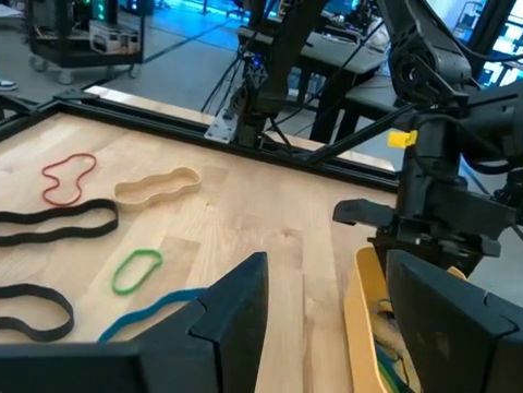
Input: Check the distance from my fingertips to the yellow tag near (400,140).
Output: Roughly 29.4 centimetres.
